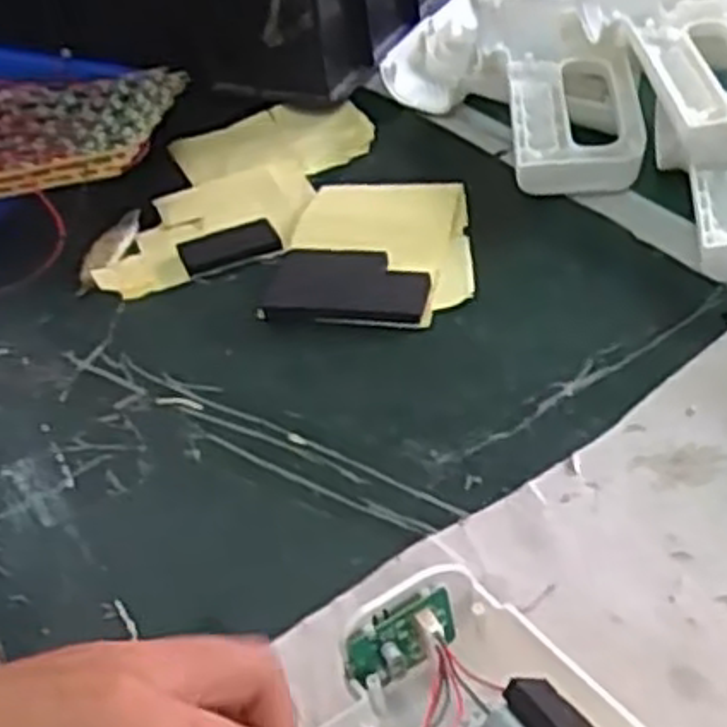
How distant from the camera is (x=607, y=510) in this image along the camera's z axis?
46.3 cm

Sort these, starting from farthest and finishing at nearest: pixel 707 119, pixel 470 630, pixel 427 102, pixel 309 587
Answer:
pixel 427 102 → pixel 707 119 → pixel 309 587 → pixel 470 630

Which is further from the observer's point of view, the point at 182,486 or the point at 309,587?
the point at 182,486

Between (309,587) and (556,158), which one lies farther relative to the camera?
(556,158)

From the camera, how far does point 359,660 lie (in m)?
0.376

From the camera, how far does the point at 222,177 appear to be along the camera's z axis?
0.739m

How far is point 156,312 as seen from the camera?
0.633m

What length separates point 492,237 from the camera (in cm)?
65.7

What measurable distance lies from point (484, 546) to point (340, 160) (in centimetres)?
37.3

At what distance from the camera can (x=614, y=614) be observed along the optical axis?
16.36 inches

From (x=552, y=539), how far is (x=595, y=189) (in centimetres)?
28.6

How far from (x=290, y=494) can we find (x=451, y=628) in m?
0.135

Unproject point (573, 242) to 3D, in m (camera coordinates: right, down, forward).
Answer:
(0.132, -0.075, 0.633)

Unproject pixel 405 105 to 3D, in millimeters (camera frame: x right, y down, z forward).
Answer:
(35, -199, 802)

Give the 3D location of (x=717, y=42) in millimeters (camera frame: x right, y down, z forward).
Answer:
(253, -229, 712)

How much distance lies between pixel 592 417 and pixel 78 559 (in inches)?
9.98

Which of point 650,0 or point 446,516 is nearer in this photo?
point 446,516

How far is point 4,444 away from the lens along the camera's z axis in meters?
0.555

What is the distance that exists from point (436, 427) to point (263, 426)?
0.090 metres

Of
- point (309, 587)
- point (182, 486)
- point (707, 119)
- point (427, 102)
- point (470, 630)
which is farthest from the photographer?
point (427, 102)

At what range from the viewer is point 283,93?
0.820m

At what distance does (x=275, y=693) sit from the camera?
13.58 inches

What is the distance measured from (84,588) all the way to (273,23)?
0.469 meters
